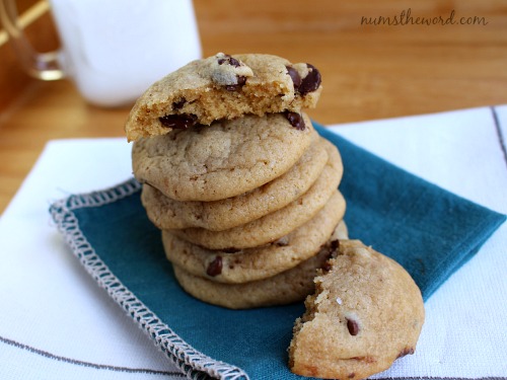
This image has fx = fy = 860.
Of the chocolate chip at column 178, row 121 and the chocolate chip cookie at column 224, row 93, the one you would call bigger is the chocolate chip cookie.
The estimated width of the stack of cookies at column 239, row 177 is 2.8 inches.
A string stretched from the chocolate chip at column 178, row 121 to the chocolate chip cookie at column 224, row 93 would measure 0.7 inches.
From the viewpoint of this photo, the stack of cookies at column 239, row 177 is 11.6 inches away.
